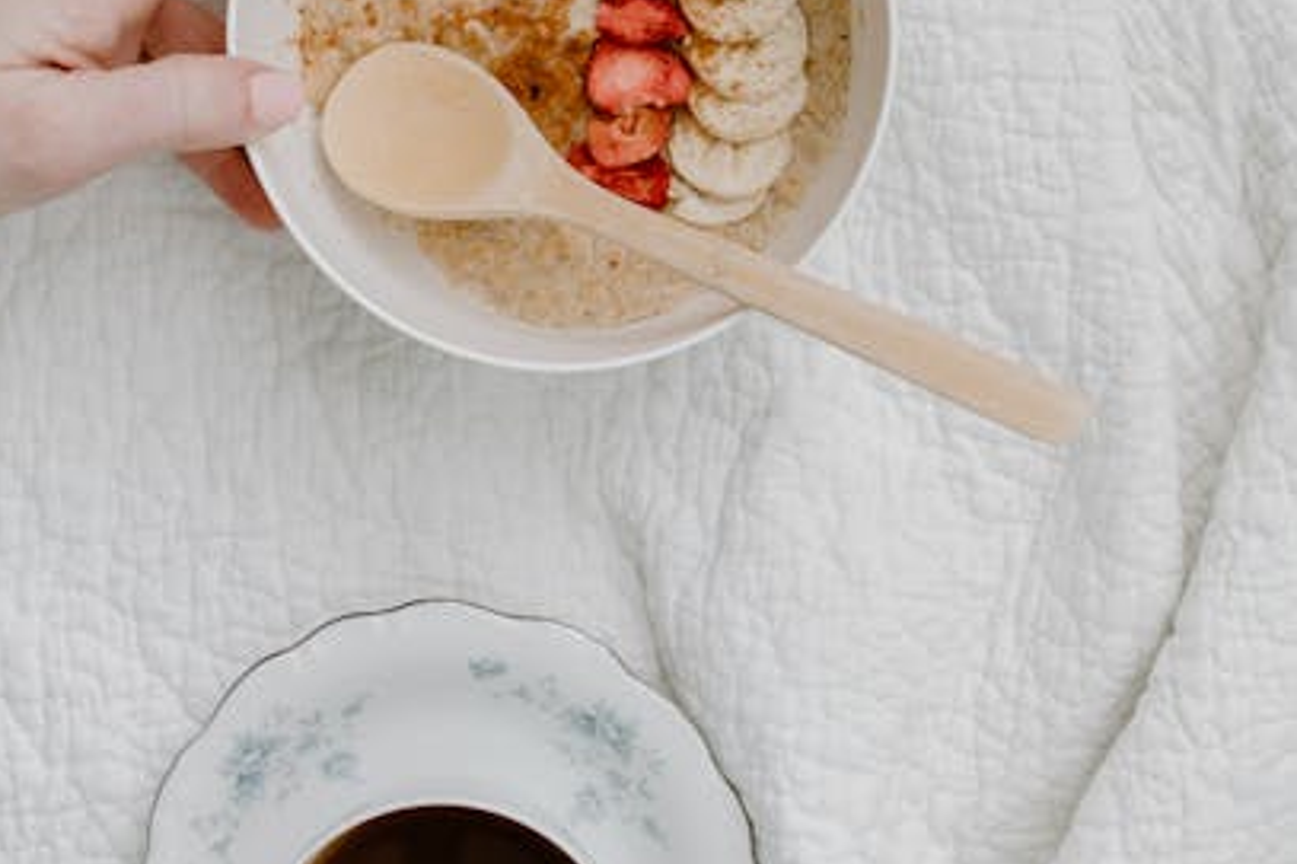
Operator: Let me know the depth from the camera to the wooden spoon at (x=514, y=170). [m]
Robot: Maybe 0.753 meters.
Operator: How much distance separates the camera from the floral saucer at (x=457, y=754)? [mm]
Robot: The camera is 802 millimeters from the floral saucer at (x=457, y=754).
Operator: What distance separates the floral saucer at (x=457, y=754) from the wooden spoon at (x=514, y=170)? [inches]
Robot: roughly 5.8 inches
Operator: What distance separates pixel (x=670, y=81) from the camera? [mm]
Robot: Depth: 779 millimeters.
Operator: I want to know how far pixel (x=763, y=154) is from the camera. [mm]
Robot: Looks like 778 millimeters.
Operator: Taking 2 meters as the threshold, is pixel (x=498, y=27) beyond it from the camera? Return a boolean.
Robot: false
